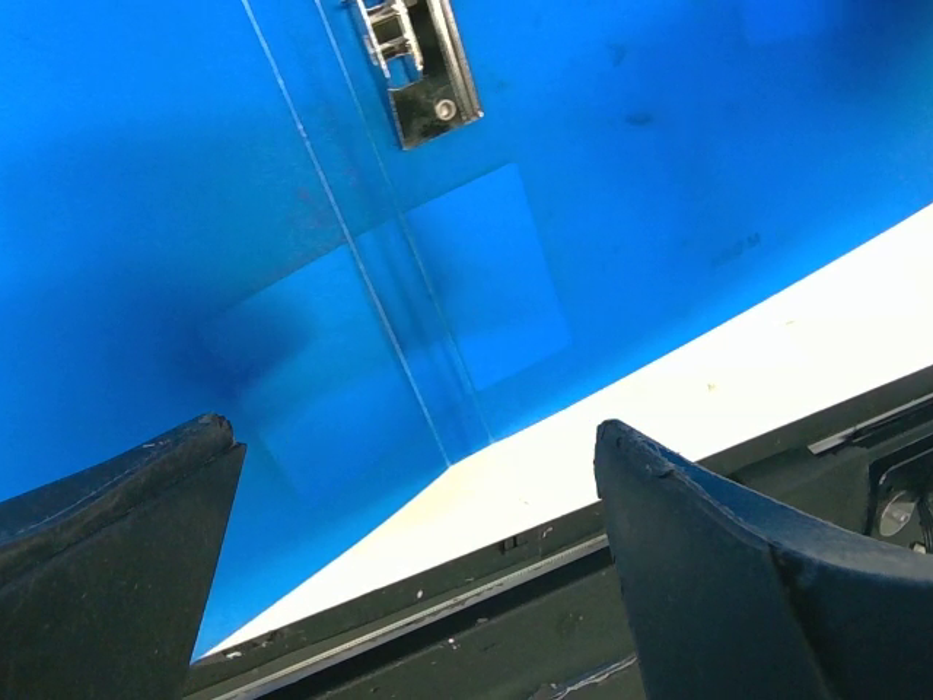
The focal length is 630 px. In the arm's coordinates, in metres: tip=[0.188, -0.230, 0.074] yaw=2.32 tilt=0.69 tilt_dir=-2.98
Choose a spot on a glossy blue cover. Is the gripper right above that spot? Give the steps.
Glossy blue cover: at (143, 241)
Going straight down, the gripper lands at: (338, 352)
Offset right in the picture: about -0.054 m
Offset up in the picture: about 0.039 m
Picture right, in the arm's axes = (cos(yaw), sin(yaw)) = (cos(2.32), sin(2.32)) = (-0.681, 0.732)
Picture up, in the arm's axes = (-sin(yaw), cos(yaw)) = (-0.732, -0.681)
Move = offset right * picture right + offset up * picture up = -0.054 * (-0.681, 0.732) + 0.039 * (-0.732, -0.681) = (0.008, -0.066) m
Goal = tip + move = (0.188, -0.230) + (0.008, -0.066) = (0.196, -0.296) m
Distance to move = sqrt(0.008^2 + (-0.066)^2) = 0.066 m
Lined up (within 0.02 m)? 0.066 >= 0.02, so no
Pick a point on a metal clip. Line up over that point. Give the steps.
Metal clip: at (422, 51)
Going straight down, the gripper lands at: (338, 352)
Offset right in the picture: about 0.026 m
Offset up in the picture: about 0.089 m
Picture right, in the arm's axes = (cos(yaw), sin(yaw)) = (cos(2.32), sin(2.32)) = (-0.681, 0.732)
Picture up, in the arm's axes = (-sin(yaw), cos(yaw)) = (-0.732, -0.681)
Move = offset right * picture right + offset up * picture up = 0.026 * (-0.681, 0.732) + 0.089 * (-0.732, -0.681) = (-0.083, -0.042) m
Goal = tip + move = (0.188, -0.230) + (-0.083, -0.042) = (0.105, -0.272) m
Distance to move = sqrt((-0.083)^2 + (-0.042)^2) = 0.093 m
Lined up before moving (within 0.02 m)? 0.093 >= 0.02, so no
